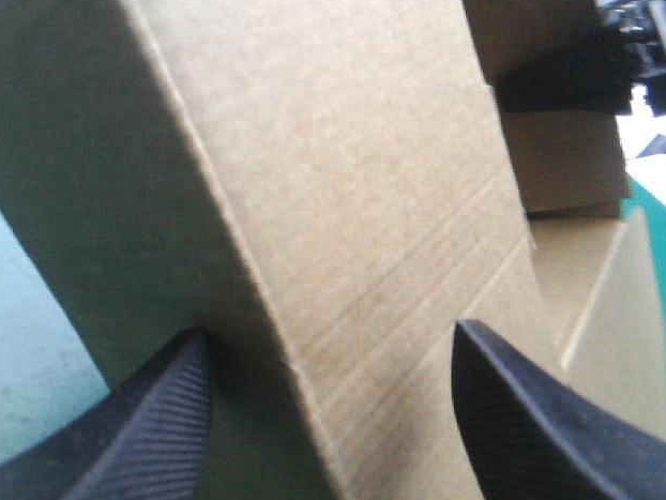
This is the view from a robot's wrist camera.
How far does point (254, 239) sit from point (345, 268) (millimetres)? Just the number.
28
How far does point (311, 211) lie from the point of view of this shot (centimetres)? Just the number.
11.5
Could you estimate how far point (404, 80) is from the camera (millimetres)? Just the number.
149
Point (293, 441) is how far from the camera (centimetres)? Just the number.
11.8
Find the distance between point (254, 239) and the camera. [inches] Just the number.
4.0
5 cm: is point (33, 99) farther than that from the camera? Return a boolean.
true
